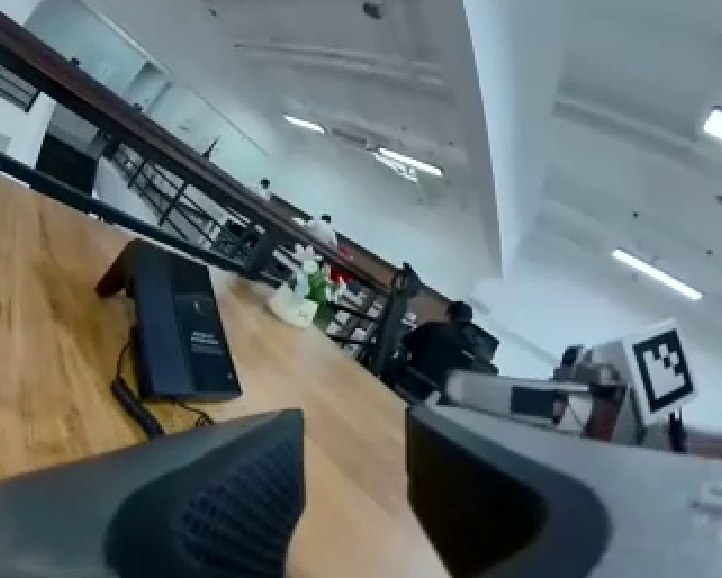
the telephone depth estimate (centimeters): 32.9
